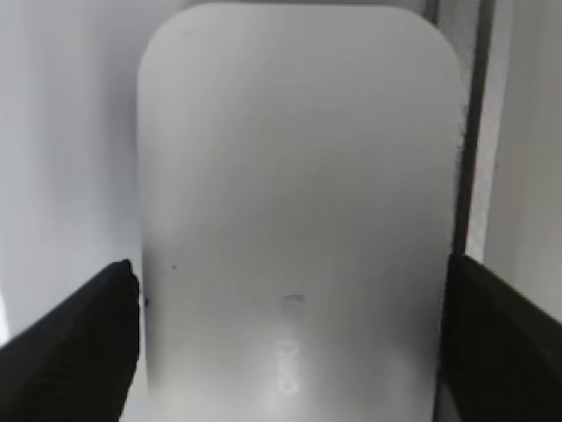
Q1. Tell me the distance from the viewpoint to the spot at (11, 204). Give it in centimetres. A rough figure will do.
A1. Roughly 15 cm.

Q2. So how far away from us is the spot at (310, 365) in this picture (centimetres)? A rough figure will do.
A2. Roughly 11 cm.

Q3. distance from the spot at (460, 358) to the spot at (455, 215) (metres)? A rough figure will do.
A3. I get 0.04 m.

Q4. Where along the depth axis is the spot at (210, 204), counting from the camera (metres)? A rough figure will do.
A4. It's about 0.10 m away.

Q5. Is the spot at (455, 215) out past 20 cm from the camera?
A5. No.

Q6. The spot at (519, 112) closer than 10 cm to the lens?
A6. No.

